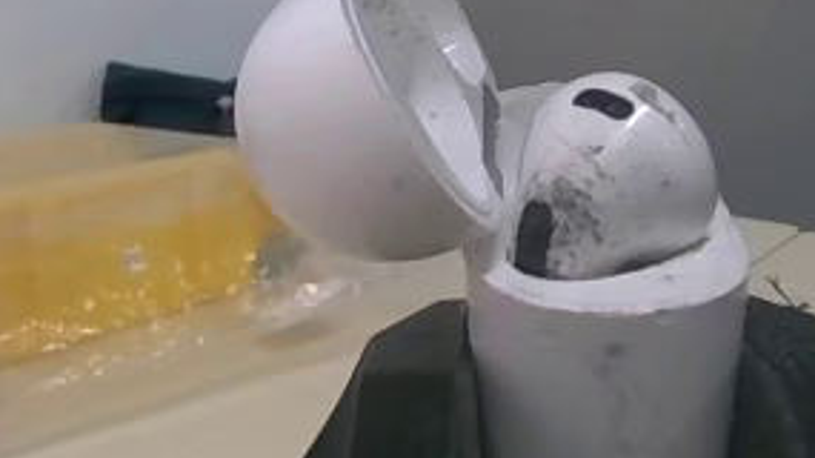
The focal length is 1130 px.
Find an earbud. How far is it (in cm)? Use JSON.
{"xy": [619, 167], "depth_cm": 7.4}
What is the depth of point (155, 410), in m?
0.433
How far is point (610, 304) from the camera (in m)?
0.073
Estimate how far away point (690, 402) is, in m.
0.076
